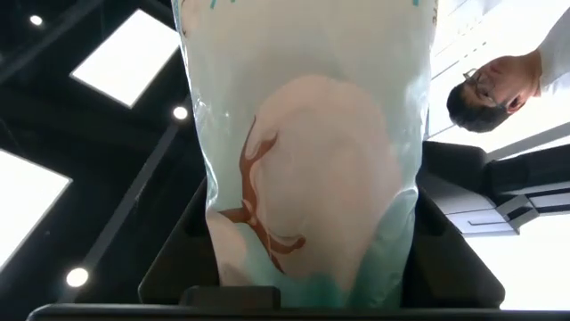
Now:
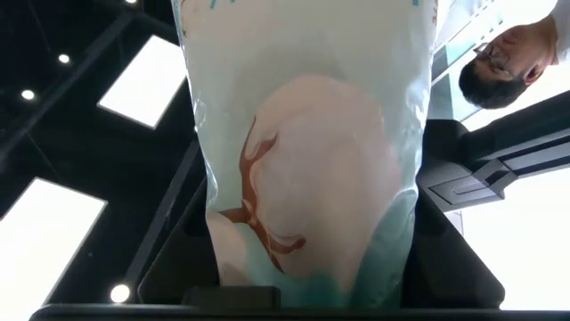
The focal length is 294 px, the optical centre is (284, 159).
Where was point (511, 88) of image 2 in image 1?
[493, 115]
